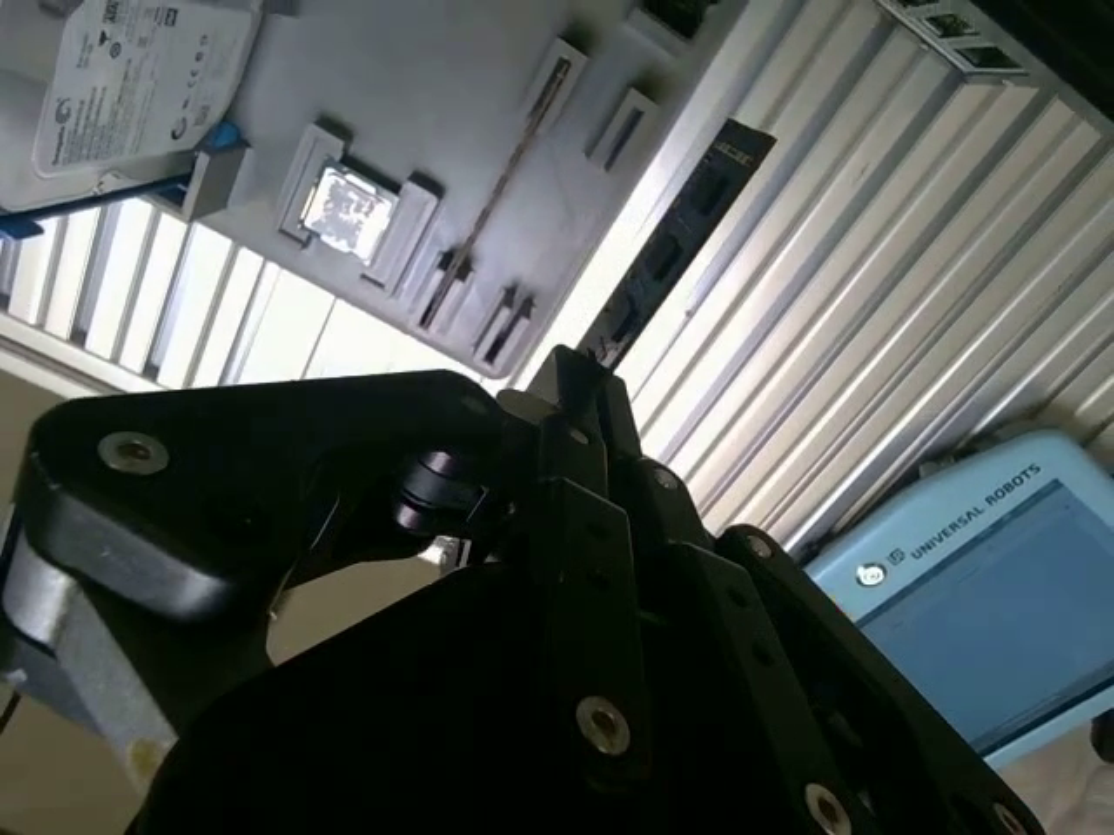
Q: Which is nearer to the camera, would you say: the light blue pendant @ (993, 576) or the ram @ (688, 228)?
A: ram
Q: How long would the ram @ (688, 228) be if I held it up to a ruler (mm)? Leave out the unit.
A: 56
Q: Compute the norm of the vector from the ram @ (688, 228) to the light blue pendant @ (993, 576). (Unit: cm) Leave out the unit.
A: 36.2
